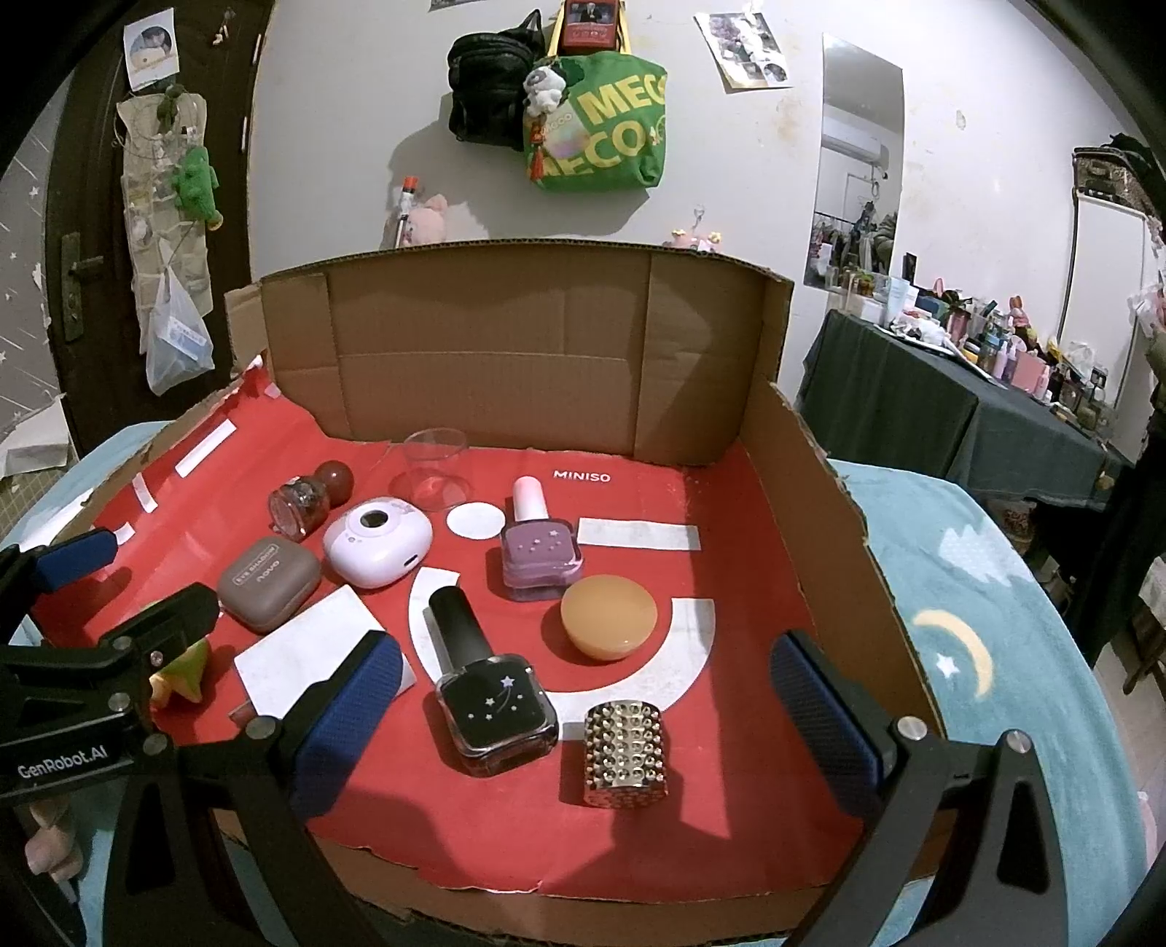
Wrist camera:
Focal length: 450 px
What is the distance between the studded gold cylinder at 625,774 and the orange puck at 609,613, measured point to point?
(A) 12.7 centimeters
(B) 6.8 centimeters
(B) 6.8 centimeters
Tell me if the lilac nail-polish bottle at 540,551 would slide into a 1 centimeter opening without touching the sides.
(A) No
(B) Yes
(A) No
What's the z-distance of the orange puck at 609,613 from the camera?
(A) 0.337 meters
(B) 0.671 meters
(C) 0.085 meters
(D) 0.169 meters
(D) 0.169 meters
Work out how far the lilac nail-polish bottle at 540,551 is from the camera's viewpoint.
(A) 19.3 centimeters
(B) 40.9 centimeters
(A) 19.3 centimeters
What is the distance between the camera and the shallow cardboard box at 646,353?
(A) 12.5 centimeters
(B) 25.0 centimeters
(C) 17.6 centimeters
(B) 25.0 centimeters
